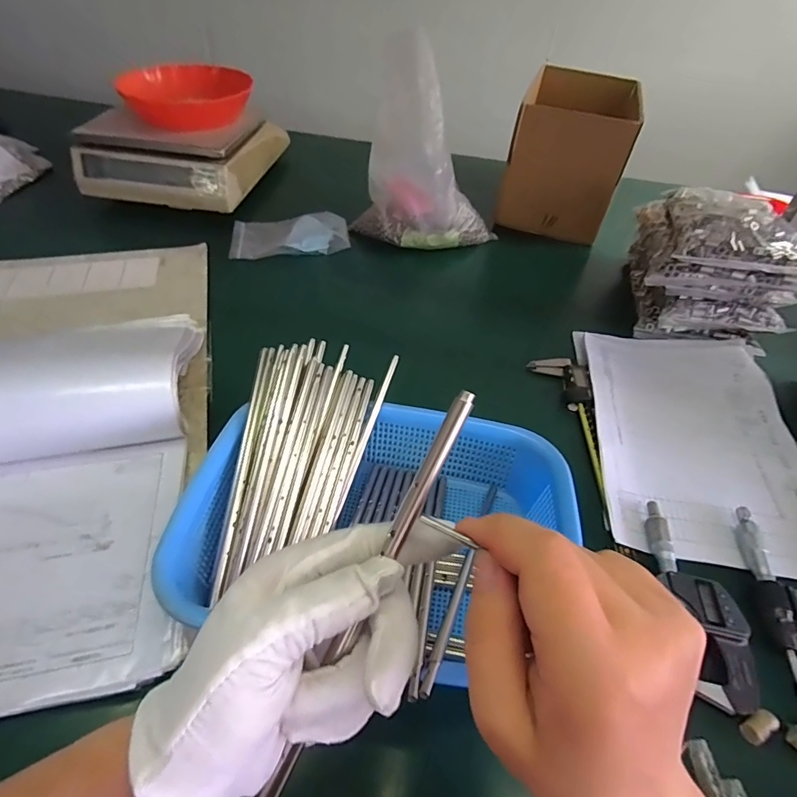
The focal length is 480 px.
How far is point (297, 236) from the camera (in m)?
0.760
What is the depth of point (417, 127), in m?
0.646
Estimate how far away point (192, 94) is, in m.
0.802
